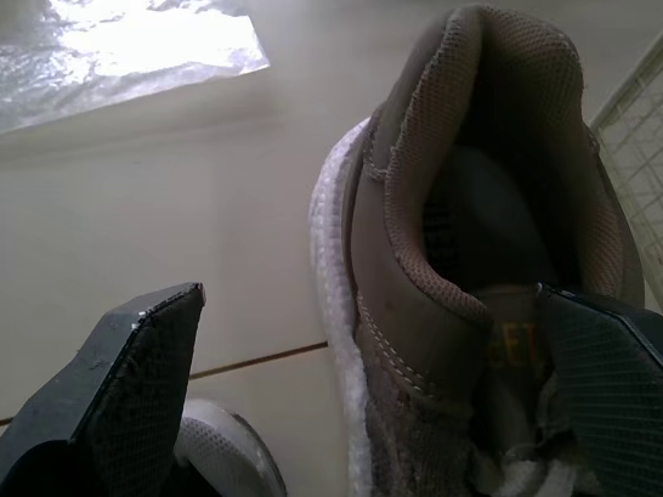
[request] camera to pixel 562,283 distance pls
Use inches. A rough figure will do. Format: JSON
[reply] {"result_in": 5}
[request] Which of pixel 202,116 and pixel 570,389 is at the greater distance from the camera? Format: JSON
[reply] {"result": "pixel 202,116"}
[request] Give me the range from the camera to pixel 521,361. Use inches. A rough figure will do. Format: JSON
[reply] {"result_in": 4}
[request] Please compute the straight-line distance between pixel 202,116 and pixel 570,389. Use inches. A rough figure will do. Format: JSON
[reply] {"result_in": 7}
